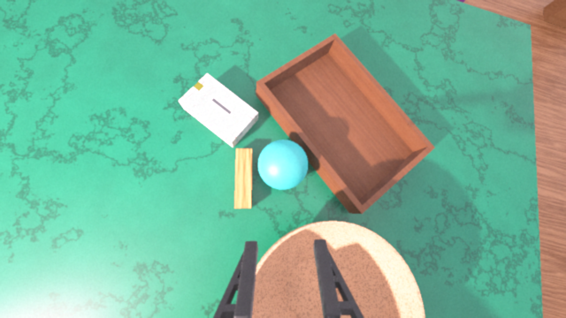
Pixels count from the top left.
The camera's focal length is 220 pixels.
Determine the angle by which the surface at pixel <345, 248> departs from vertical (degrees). 43
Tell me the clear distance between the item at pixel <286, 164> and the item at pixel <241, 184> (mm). 9
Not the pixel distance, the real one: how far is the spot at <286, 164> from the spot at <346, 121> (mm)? 124
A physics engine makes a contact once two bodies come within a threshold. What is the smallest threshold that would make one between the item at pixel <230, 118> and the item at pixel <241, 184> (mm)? 8
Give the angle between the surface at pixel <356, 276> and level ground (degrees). 43
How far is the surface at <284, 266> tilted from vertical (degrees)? 50
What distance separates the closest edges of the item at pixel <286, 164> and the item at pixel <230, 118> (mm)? 35
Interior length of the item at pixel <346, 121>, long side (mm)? 183
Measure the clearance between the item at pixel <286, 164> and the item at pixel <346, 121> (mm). 7
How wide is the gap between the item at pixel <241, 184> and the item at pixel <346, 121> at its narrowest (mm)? 51
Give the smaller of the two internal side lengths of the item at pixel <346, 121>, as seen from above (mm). 117
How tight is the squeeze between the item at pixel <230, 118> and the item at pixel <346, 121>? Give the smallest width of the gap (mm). 19
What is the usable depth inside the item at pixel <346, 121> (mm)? 27
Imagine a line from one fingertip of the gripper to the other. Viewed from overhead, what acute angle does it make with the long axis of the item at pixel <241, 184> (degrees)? 90
